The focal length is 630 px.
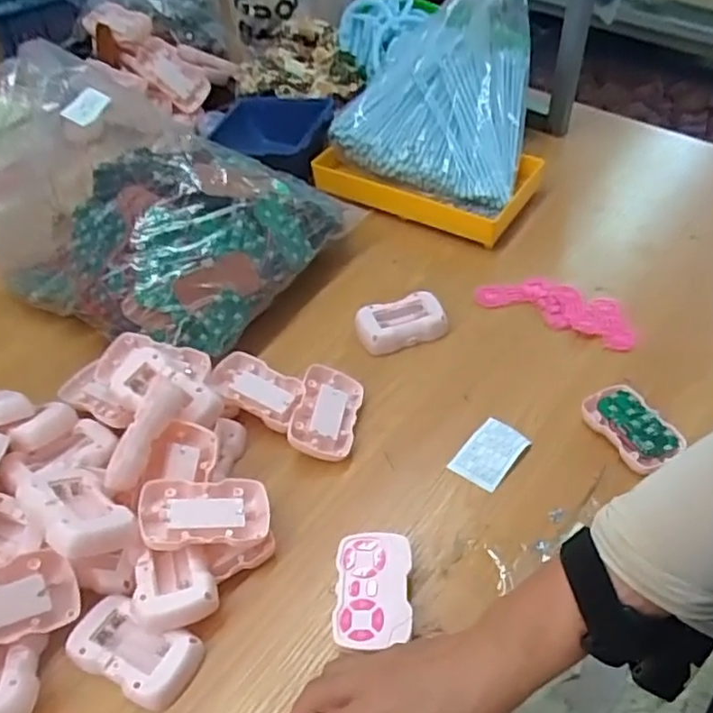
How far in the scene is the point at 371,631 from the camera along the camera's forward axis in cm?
42.0

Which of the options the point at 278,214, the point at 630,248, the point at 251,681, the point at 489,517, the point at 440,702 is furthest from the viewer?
the point at 630,248

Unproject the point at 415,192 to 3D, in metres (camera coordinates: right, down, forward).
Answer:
(0.083, -0.201, 0.851)

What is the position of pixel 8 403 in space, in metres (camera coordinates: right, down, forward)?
(-0.283, 0.046, 0.558)

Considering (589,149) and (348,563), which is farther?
(589,149)

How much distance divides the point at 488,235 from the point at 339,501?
1.364ft

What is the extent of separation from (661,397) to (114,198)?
55.0 centimetres

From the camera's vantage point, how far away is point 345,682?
358mm

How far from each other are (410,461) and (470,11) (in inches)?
25.98

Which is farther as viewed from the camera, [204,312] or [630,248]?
[630,248]

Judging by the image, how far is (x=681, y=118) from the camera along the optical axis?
7.059 ft

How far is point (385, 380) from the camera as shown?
0.632m

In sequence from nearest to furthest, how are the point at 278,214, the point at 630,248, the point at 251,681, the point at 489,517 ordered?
the point at 251,681, the point at 489,517, the point at 278,214, the point at 630,248

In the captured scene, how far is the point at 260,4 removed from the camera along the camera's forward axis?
3.540 ft

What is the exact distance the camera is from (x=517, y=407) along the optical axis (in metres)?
0.600

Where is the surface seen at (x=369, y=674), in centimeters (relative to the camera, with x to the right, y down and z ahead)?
(0.9, 19.3, 35.4)

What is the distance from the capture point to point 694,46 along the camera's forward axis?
1334 mm

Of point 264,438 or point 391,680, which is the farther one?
point 264,438

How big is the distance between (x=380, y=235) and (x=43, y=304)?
0.371 m

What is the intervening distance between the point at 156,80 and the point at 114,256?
0.472 meters

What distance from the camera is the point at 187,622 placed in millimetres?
441

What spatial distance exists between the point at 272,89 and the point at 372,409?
0.585 meters

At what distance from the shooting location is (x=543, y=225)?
82.4cm
